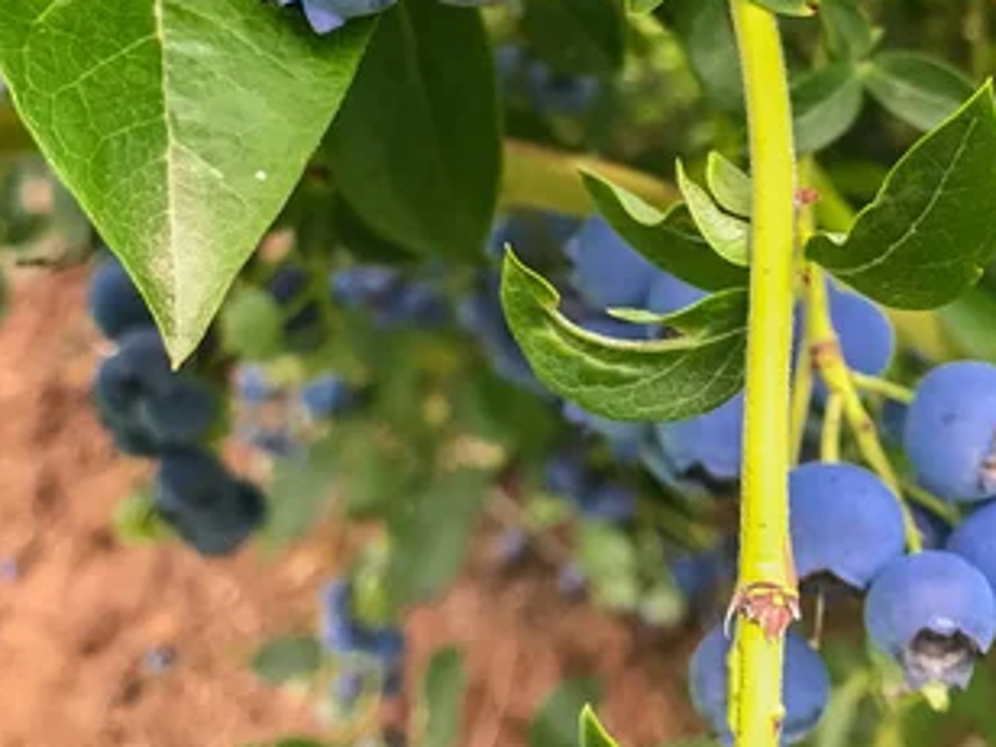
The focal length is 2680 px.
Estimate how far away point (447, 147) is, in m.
0.33
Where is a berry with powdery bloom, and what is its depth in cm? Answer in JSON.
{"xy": [971, 431], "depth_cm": 26.5}
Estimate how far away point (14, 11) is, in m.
0.23
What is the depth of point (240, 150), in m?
0.23
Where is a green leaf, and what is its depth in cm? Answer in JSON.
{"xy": [137, 33], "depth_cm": 23.6}
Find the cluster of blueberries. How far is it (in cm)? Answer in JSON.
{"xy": [166, 422], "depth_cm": 44.9}
